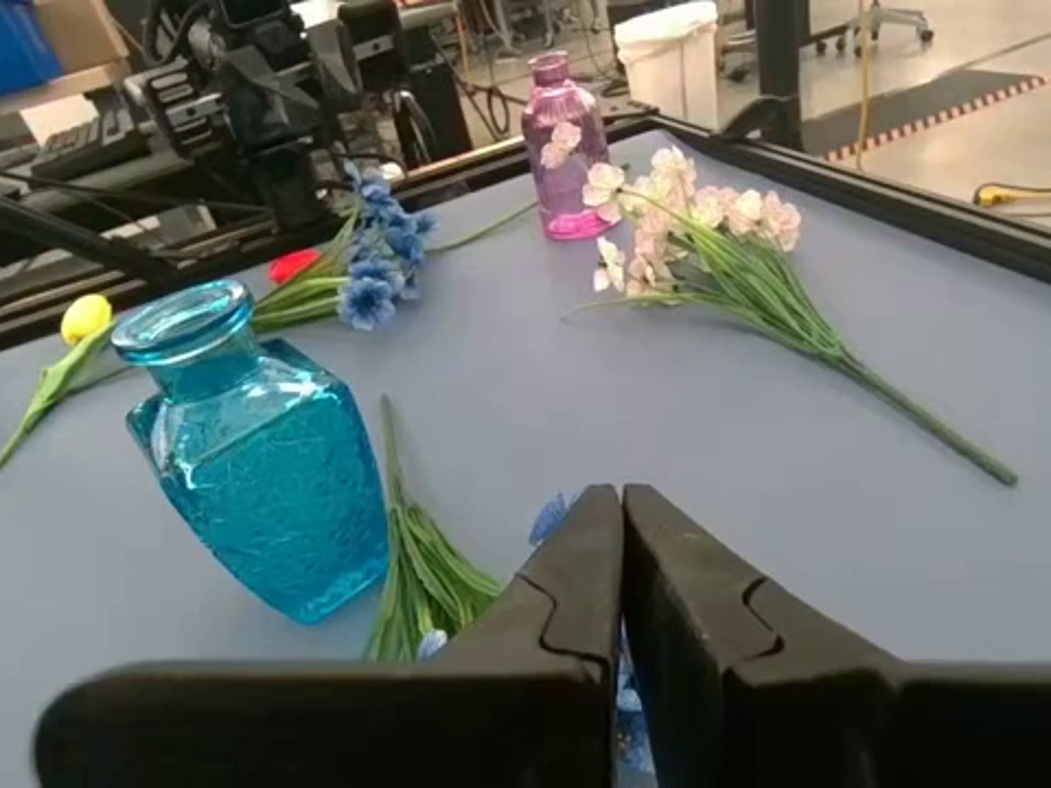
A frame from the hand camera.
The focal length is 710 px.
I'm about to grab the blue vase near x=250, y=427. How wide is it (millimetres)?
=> 70
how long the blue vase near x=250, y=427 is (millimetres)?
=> 139
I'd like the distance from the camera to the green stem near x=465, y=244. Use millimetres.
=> 638
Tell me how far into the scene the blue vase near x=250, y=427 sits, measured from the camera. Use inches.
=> 9.6
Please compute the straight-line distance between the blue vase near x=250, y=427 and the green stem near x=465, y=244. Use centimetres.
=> 42.4
